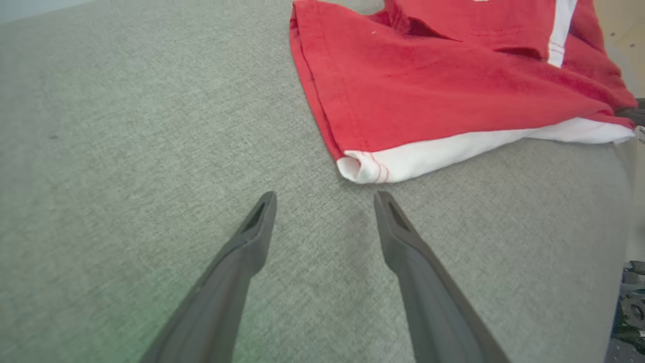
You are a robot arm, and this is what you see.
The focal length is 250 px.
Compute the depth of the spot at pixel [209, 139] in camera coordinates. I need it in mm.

113 mm or so.

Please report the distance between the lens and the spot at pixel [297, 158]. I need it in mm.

Its depth is about 117 mm.

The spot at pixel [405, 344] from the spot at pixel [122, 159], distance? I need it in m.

It's about 0.133 m.

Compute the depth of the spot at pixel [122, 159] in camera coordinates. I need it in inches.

Its depth is about 4.0 in.

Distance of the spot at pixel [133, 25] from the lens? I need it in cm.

I'd estimate 15.8 cm.

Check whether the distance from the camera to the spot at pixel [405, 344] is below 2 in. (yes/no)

No

